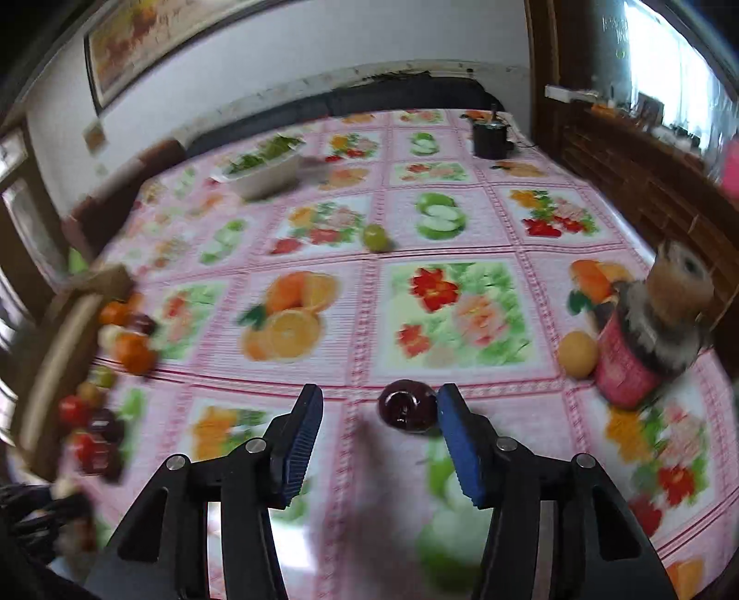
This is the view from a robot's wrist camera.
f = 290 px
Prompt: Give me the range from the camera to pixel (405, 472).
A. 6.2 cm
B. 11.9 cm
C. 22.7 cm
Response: B

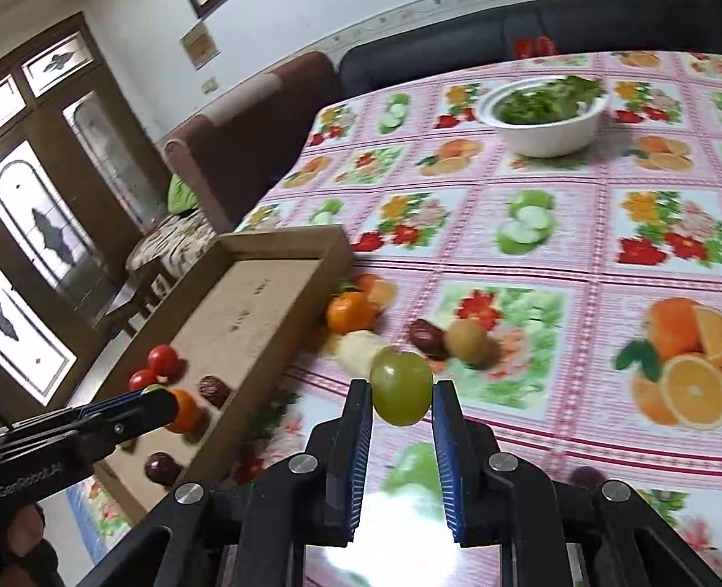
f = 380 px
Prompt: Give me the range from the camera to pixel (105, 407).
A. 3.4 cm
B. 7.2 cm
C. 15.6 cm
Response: C

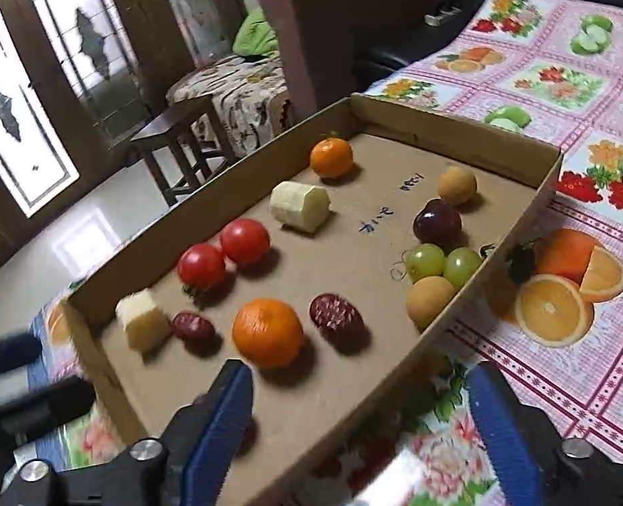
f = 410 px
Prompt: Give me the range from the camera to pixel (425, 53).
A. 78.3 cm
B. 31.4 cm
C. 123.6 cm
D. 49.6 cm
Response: C

